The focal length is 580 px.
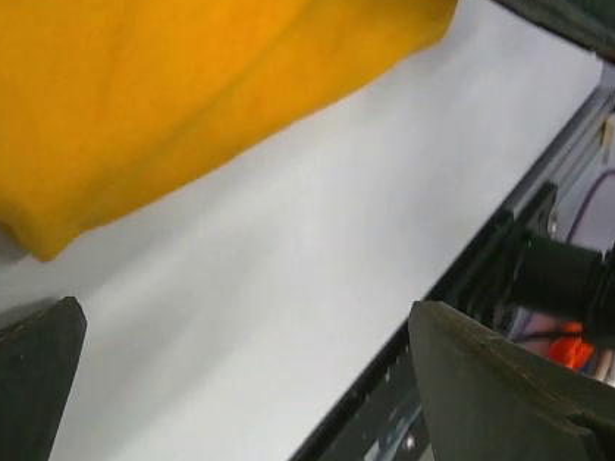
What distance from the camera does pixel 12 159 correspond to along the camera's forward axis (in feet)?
0.372

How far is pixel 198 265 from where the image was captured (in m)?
0.183

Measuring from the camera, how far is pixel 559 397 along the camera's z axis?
8.6 centimetres

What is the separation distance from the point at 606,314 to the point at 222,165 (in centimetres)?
35.8

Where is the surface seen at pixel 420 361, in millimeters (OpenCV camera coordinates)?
(27, 32, 140)

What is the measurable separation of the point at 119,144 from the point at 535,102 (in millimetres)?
371

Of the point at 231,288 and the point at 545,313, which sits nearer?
the point at 231,288

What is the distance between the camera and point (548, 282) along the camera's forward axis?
0.457 metres

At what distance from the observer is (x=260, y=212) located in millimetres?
202

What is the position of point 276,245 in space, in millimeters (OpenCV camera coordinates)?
(-12, 6, 216)

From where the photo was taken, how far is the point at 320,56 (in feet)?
0.655

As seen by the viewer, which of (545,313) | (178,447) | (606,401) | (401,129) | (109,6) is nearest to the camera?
(606,401)

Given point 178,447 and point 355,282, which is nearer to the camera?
point 178,447

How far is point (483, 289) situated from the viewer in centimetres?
43.6

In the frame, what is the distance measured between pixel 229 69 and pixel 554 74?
369 millimetres

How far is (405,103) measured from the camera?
0.271m

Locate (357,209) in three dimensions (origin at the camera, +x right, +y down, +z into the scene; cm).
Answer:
(2.2, -0.9, 25.9)

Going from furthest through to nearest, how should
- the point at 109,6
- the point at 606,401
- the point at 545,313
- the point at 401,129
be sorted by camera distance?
the point at 545,313
the point at 401,129
the point at 109,6
the point at 606,401

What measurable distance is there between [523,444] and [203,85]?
11.6cm

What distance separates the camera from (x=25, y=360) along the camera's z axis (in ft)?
0.372

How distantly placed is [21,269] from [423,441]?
0.357 meters

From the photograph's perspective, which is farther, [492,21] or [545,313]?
[545,313]

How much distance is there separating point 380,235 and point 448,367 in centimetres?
16.8
